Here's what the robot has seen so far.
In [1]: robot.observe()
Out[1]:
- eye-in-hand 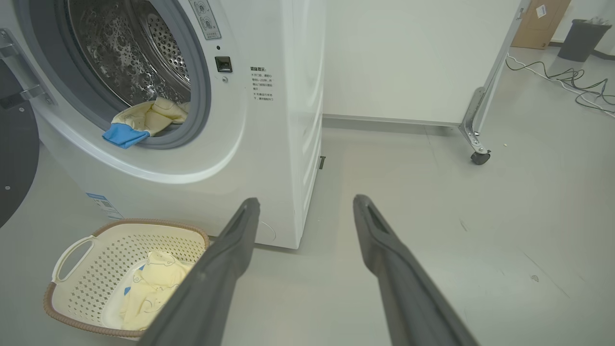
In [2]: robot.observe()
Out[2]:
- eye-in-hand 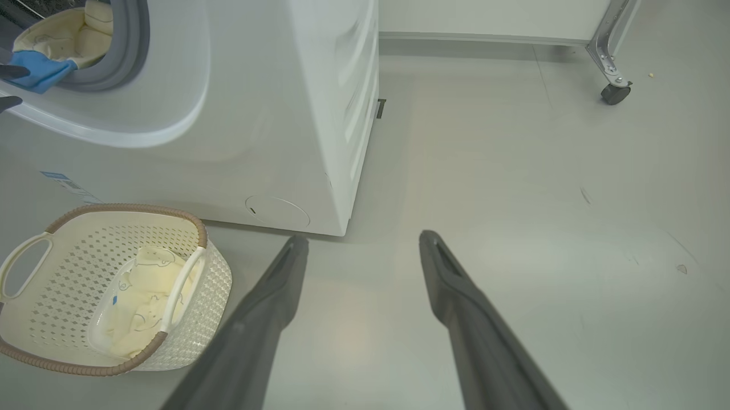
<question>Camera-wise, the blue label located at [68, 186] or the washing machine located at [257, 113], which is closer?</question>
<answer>The washing machine</answer>
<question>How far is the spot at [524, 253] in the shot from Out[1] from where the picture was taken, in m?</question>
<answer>0.603m</answer>
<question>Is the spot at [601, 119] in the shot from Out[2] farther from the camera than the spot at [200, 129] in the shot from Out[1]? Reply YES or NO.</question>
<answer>YES</answer>
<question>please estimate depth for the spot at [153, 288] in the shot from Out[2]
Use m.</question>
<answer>0.450m</answer>
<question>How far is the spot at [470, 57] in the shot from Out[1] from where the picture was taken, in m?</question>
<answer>0.811m</answer>
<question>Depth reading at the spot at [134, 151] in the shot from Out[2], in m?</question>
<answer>0.387m</answer>
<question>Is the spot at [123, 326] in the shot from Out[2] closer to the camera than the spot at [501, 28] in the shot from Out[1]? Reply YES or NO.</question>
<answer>YES</answer>
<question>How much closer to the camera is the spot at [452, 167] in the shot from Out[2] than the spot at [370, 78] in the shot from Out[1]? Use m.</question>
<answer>0.287m</answer>
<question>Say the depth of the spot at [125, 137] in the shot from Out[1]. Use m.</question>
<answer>0.440m</answer>
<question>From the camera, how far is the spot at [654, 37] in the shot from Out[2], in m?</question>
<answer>0.867m</answer>
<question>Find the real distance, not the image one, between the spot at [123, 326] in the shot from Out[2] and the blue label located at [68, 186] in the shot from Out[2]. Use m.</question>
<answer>0.316m</answer>
